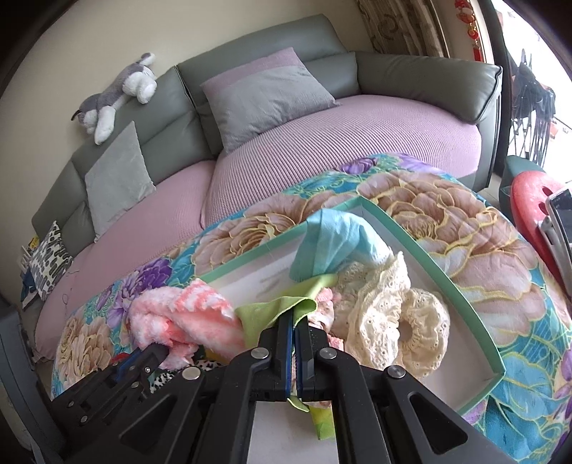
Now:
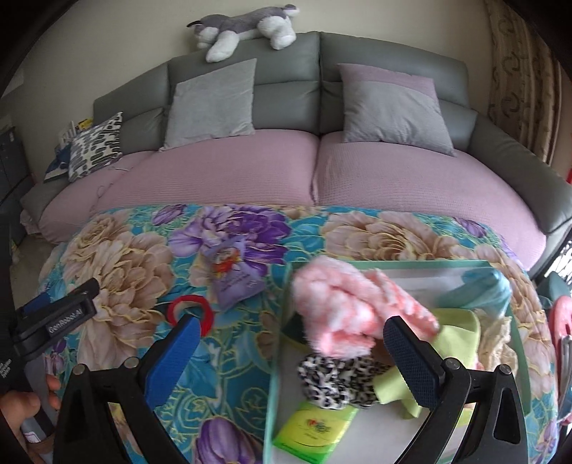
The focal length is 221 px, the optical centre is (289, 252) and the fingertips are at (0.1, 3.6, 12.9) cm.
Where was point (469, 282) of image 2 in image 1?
[302, 242]
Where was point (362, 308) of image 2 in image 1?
[156, 322]
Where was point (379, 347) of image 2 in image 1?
[203, 350]
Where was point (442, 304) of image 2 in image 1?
[295, 278]
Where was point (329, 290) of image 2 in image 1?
[141, 317]
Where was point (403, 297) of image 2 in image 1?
[187, 298]
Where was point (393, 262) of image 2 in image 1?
[241, 257]
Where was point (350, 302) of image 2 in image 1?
[149, 320]
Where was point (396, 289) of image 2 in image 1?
[188, 293]
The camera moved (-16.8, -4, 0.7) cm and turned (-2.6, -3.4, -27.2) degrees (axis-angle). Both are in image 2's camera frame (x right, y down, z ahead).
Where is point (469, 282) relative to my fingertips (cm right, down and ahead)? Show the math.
Match in image 1: (302, 242)
Lens distortion: too large to triangulate
Depth by eye ≈ 17.7 cm
Right of the camera ≈ 19.3 cm
Down from the camera ≈ 3.3 cm
Offset = (right, down, depth) − fingertips = (19.3, 3.3, 17.7) − (0.1, 3.6, 12.9) = (19.2, -0.3, 4.8) cm
Between the fingers? no
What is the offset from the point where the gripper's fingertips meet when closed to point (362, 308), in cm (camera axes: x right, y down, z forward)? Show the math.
Match in image 1: (156, 322)
Lens distortion: too large to triangulate
Depth by eye ≈ 15.4 cm
Right of the camera ≈ 5.4 cm
Down from the camera ≈ 4.2 cm
Offset = (right, down, depth) − fingertips = (5.4, 4.2, 15.4) − (0.1, 3.6, 12.9) = (5.3, 0.6, 2.5) cm
Between the fingers? no
